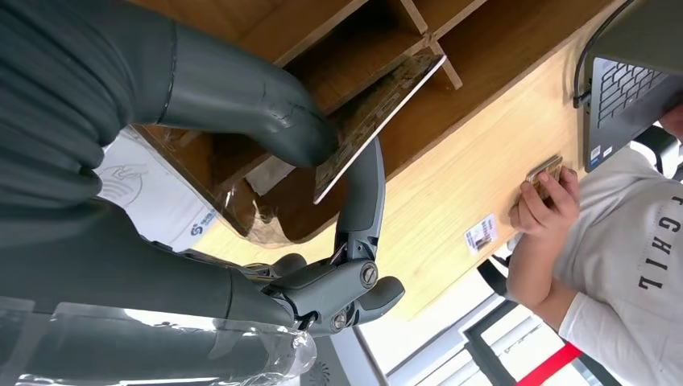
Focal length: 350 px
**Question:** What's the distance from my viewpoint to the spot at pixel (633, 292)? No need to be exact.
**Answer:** approx. 65 centimetres

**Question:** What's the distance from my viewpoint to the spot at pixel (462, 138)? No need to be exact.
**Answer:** approx. 38 centimetres

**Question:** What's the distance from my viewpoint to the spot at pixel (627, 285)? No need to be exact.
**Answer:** approx. 66 centimetres

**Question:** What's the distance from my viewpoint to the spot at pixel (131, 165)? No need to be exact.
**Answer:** approx. 21 centimetres

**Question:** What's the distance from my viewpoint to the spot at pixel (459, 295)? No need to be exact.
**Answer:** approx. 286 centimetres

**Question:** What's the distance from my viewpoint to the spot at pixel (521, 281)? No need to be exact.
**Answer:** approx. 66 centimetres

